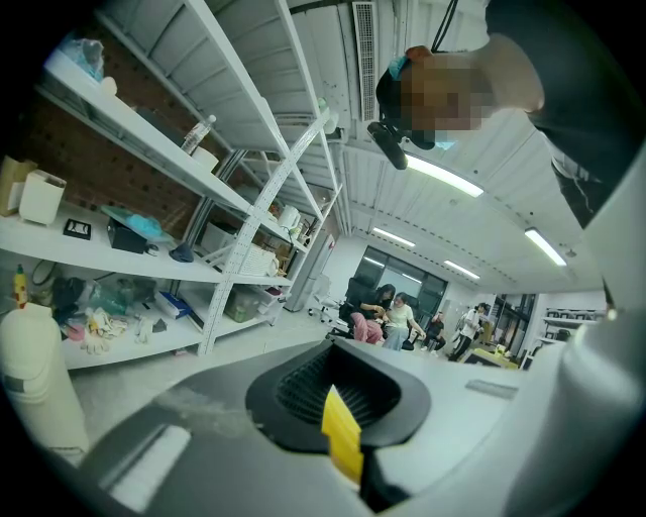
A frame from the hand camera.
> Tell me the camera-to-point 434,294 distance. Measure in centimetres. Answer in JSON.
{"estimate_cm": 459}
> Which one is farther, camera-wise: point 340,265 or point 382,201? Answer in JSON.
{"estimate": "point 340,265"}
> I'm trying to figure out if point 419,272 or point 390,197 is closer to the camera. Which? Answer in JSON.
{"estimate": "point 390,197"}
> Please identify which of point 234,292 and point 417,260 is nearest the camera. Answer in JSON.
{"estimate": "point 234,292"}
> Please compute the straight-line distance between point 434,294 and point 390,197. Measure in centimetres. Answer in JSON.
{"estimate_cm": 382}
